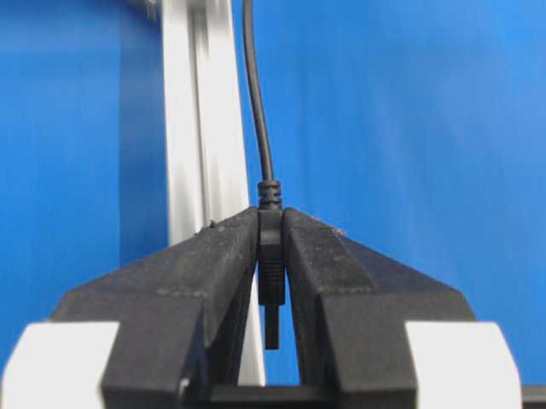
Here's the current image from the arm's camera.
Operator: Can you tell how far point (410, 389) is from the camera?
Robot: 60 mm
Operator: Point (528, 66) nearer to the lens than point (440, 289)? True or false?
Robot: False
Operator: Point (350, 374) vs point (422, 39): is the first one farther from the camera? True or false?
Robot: False
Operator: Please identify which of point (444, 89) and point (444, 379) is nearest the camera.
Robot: Point (444, 379)
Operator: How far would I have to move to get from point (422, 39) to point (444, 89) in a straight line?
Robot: 30 mm
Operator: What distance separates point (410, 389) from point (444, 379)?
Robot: 4 mm
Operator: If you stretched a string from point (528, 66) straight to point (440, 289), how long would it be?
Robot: 228 mm
